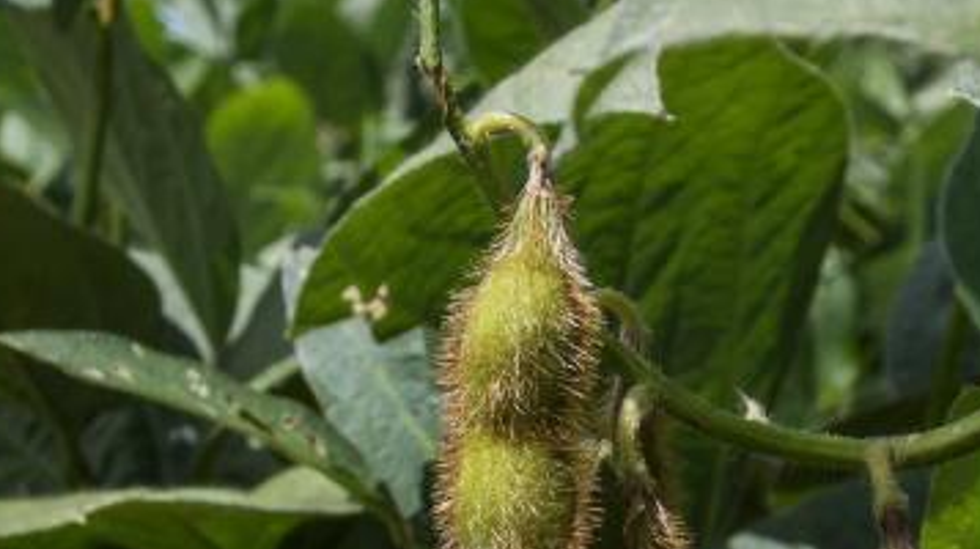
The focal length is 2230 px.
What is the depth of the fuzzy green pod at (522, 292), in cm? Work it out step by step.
Edges: (542, 149), (506, 437)
True span ≈ 2.3 cm
Span in pixels = √((542 - 506)² + (437 - 149)²) = 290 px
Distance from the camera = focal length × true span / span in pixels = 2230 × 2.3 / 290 = 17.7 cm
